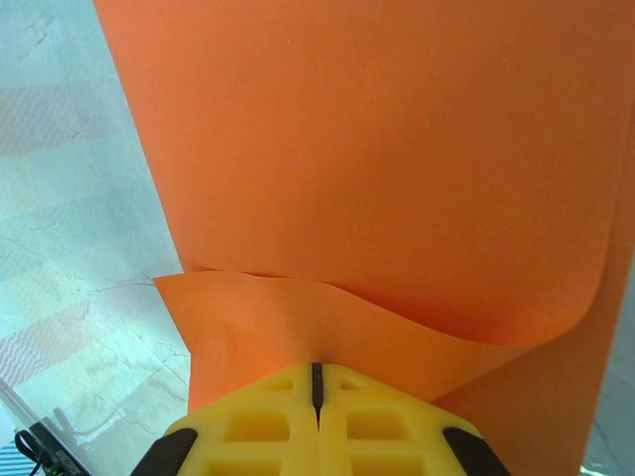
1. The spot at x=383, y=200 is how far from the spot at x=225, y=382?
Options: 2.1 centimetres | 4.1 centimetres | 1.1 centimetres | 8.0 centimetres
8.0 centimetres
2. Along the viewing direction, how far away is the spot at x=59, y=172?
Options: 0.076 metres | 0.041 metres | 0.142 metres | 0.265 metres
0.142 metres
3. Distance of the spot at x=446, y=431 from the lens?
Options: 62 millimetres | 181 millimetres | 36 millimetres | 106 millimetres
62 millimetres
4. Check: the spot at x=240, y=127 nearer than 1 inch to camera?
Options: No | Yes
No
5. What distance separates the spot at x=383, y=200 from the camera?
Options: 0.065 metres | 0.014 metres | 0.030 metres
0.065 metres
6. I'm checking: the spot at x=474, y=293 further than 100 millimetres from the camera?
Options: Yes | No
No
